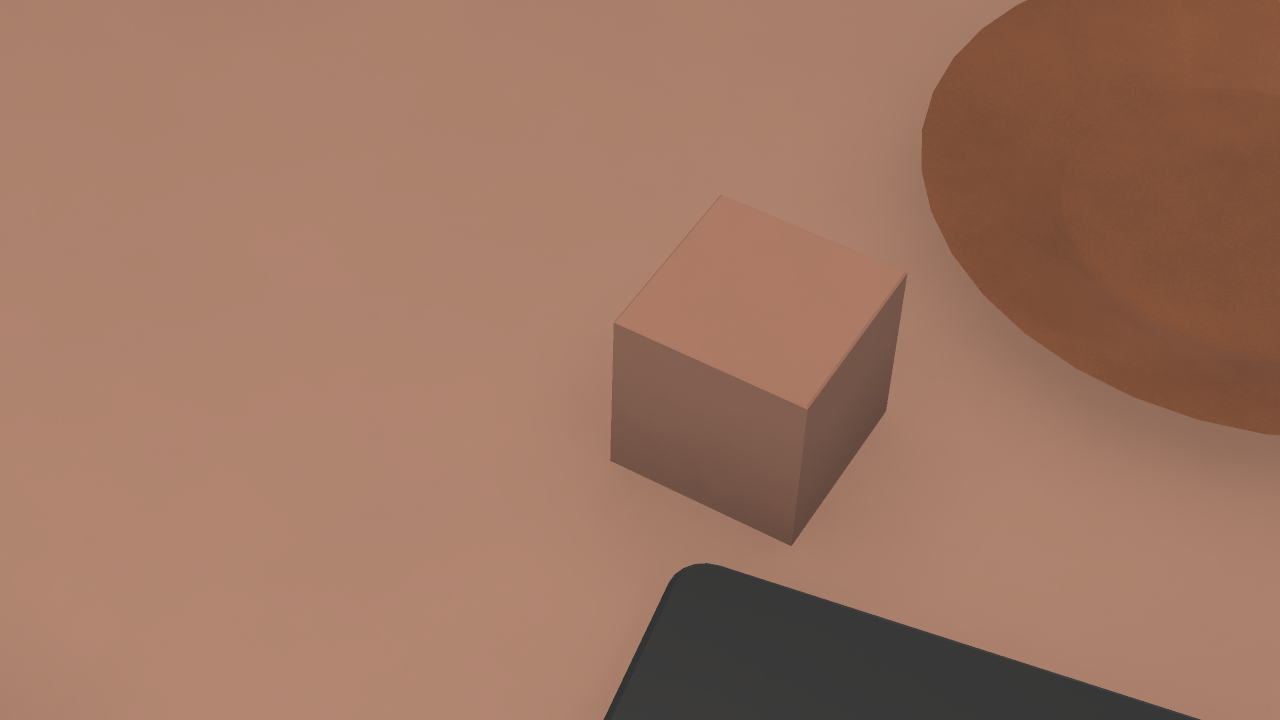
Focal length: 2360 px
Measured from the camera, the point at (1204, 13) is 0.687 m away.
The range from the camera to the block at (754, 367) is 0.537 m.
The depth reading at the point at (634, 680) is 0.525 m.
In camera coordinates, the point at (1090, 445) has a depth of 0.591 m.
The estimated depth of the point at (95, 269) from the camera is 0.624 m.
